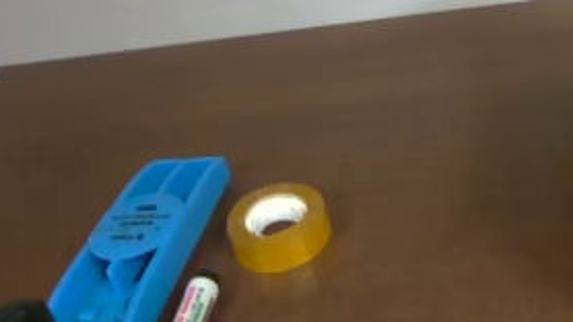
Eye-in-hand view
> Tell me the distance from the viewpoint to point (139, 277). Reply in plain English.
The depth is 14.7 inches.
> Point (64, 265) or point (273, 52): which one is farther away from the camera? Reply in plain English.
Point (273, 52) is more distant.
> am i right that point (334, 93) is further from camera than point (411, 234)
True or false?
True.
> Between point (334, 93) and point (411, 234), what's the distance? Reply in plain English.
Roughly 7.1 inches in a straight line.
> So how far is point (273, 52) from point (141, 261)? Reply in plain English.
roughly 11.2 inches
